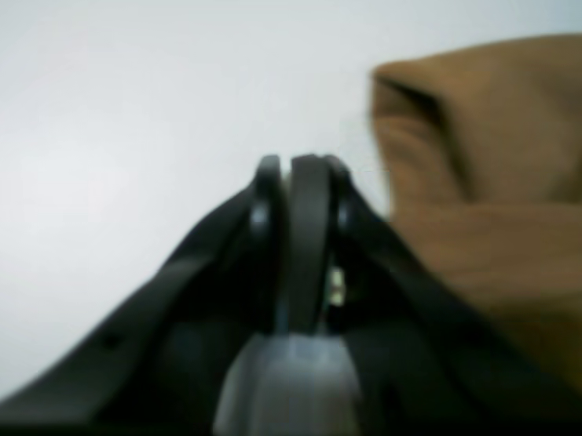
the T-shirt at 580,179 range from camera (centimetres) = 13.8
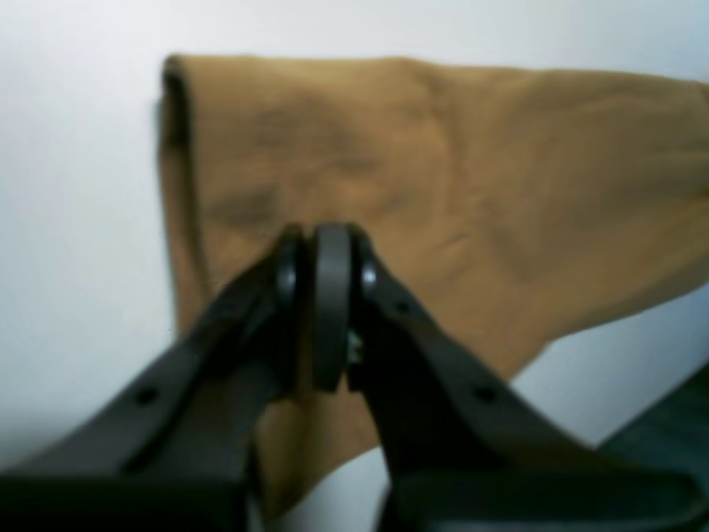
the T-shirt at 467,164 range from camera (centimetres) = 16.4
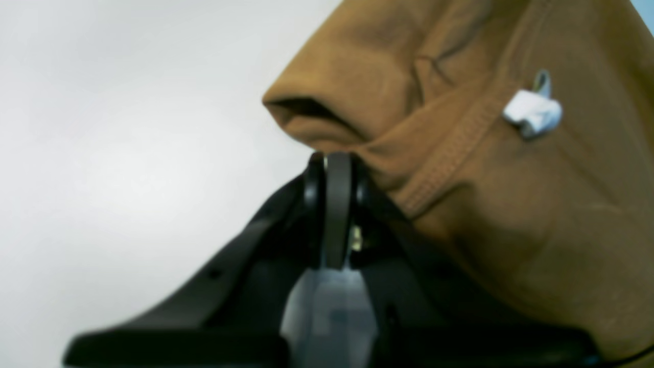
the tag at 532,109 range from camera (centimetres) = 12.7
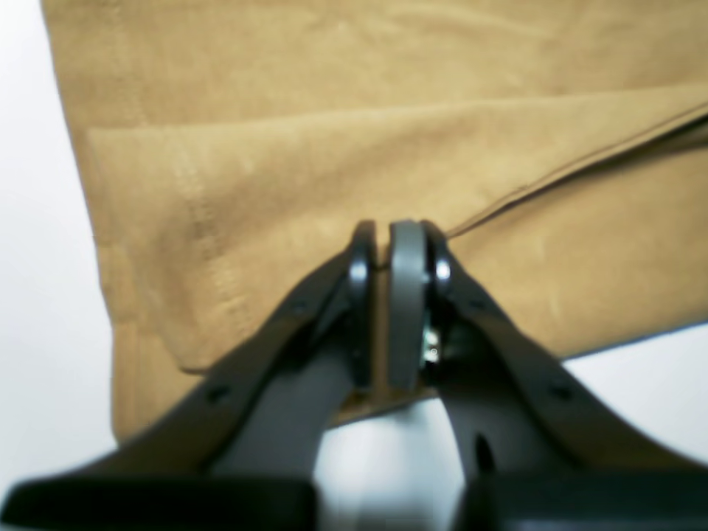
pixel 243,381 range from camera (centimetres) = 6.8
